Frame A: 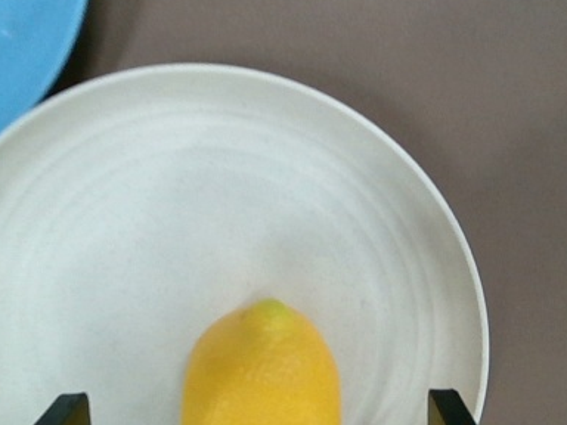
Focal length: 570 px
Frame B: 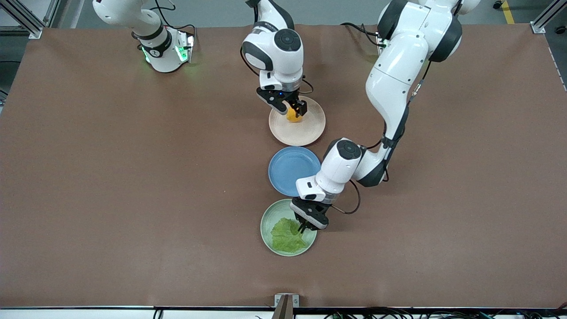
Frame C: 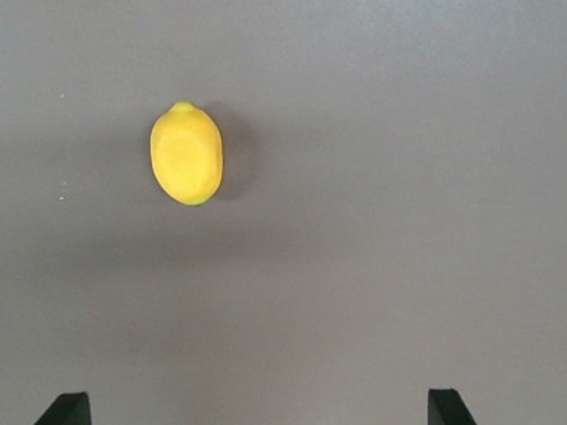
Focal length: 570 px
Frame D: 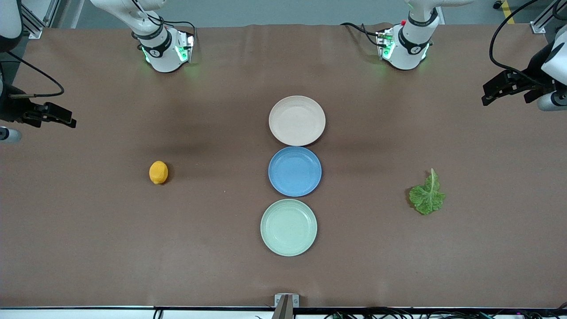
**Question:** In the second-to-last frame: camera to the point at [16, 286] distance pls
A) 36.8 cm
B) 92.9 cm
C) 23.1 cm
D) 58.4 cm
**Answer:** D) 58.4 cm

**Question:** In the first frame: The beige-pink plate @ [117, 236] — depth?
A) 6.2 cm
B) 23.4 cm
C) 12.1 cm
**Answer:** B) 23.4 cm

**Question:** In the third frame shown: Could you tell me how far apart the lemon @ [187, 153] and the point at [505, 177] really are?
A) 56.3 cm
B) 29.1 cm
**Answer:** B) 29.1 cm

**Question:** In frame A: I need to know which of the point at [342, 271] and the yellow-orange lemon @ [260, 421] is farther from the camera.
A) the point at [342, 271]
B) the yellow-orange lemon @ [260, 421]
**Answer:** A) the point at [342, 271]

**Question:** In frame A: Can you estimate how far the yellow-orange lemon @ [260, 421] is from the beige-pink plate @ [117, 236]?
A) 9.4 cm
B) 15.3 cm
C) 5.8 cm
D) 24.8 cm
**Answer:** A) 9.4 cm

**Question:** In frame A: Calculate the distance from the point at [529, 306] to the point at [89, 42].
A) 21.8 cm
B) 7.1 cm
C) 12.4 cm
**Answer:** A) 21.8 cm

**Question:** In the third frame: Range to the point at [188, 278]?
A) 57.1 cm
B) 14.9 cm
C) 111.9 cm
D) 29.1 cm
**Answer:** A) 57.1 cm

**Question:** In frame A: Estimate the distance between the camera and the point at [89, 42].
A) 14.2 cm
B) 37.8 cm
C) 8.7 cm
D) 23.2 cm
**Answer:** D) 23.2 cm

